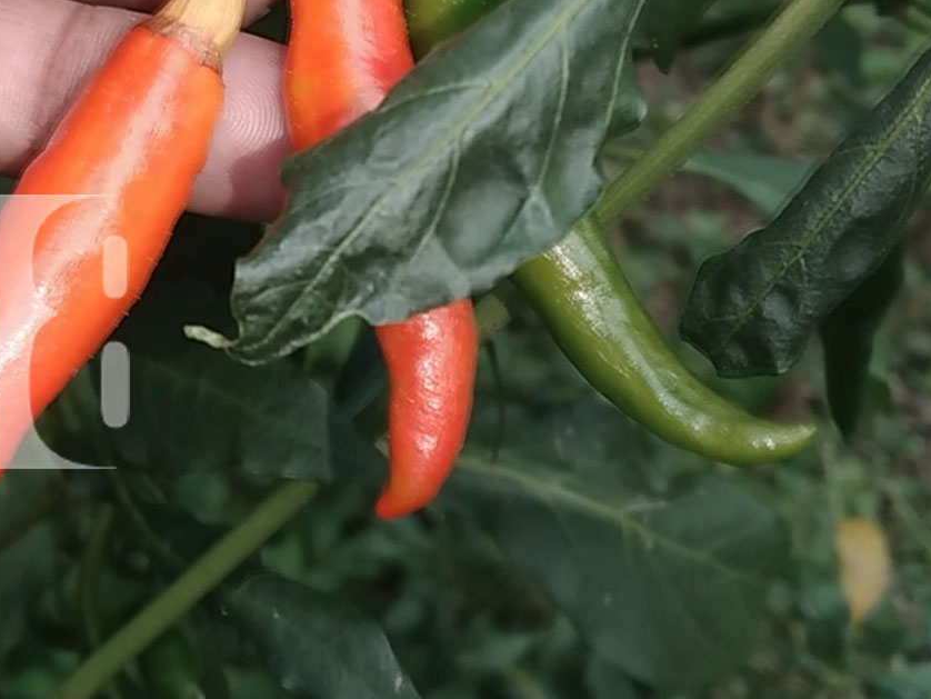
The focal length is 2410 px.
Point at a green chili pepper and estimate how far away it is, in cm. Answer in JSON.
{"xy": [641, 355], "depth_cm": 22.1}
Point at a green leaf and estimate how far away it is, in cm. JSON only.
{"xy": [471, 149], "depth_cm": 20.1}
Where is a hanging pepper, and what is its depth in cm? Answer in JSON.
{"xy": [66, 252], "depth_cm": 21.9}
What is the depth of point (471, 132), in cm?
20.1
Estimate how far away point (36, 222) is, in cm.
22.1
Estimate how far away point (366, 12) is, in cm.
22.2
